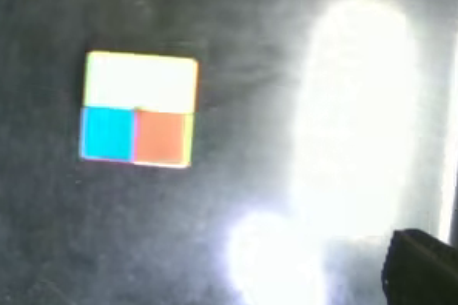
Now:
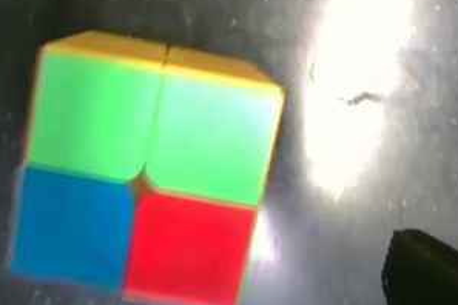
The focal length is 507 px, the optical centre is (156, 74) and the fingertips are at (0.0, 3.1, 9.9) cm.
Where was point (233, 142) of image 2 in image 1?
[177, 87]
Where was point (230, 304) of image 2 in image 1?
[181, 162]
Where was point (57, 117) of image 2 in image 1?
[99, 83]
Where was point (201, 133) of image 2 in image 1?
[162, 83]
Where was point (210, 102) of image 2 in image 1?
[164, 69]
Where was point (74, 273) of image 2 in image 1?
[111, 153]
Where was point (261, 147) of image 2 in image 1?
[190, 86]
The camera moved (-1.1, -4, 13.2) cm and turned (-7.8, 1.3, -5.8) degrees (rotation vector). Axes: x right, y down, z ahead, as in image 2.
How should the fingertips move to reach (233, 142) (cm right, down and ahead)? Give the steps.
Match in image 1: (177, 87)
Lens distortion: small
With the camera's turn undone = (177, 87) rotated by (7.8, -1.3, 5.8) degrees = (168, 19)
Shift in y = 19 - 142 = -123 px
Pixels from centre = 19 - 74 = -55 px
Depth = (focal length * move down - pixels from centre * move ahead) / shift = (507 * (-4) - (-55) * 13.2) / (-123) = (-2028 - (-726)) / (-123) = -1302 / (-123) = 10.6 cm
Right of the camera = (x - centre x) * depth / focal length = (233 - 156) * 10.6 / 507 = 1.6 cm
Down from the camera = (y - centre y) * depth / focal length = (142 - 74) * 10.6 / 507 = 1.4 cm
From the fingertips = (right, down, depth) - fingertips = (1.6, 1.4, 10.6) - (0.0, 3.1, 9.9) = (1.6, -1.7, 0.7) cm
Between the fingers? maybe
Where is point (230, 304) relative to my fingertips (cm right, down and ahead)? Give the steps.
Match in image 1: (181, 162)
Lens distortion: small
With the camera's turn undone = (181, 162) rotated by (7.8, -1.3, 5.8) degrees = (164, 94)
Shift in y = 94 - 304 = -210 px
Pixels from centre = 94 - 74 = 20 px
Depth = (focal length * move down - pixels from centre * move ahead) / shift = (507 * (-4) - 20 * 13.2) / (-210) = (-2028 - 264) / (-210) = -2292 / (-210) = 10.9 cm
Right of the camera = (x - centre x) * depth / focal length = (230 - 156) * 10.9 / 507 = 1.6 cm
Down from the camera = (y - centre y) * depth / focal length = (304 - 74) * 10.9 / 507 = 4.9 cm
From the fingertips = (right, down, depth) - fingertips = (1.6, 4.9, 10.9) - (0.0, 3.1, 9.9) = (1.6, 1.8, 1.0) cm
Between the fingers? no
